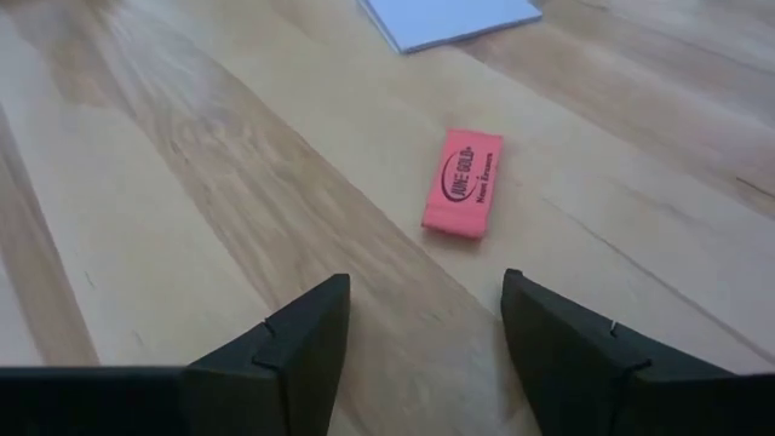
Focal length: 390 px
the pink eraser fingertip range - 1 in.
